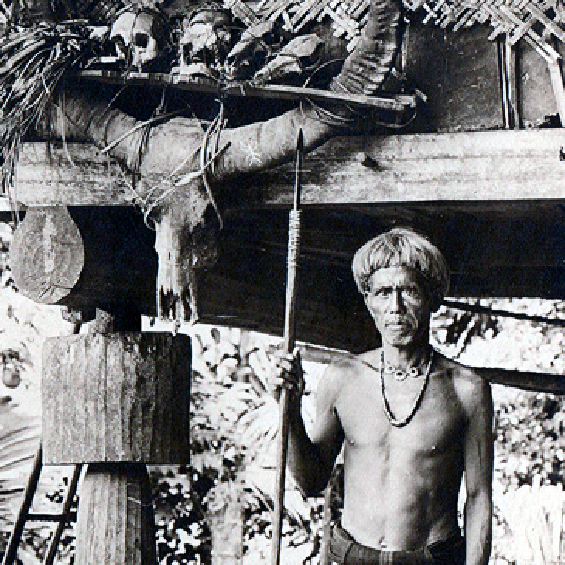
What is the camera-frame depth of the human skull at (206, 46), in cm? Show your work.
Edges: (206, 5), (206, 77)
Actual span parallel to the image plane ~ 22.0 cm
Span in pixels = 77 - 5 = 72 px
Focal length ~ 1300 px
Depth = focal length * actual span / span in pixels = 1300 * 22.0 / 72 = 397.2 cm
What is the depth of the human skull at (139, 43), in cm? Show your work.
Edges: (141, 8), (141, 71)
Actual span parallel to the image plane ~ 19.1 cm
Span in pixels = 71 - 8 = 63 px
Depth = focal length * actual span / span in pixels = 1300 * 19.1 / 63 = 394.1 cm
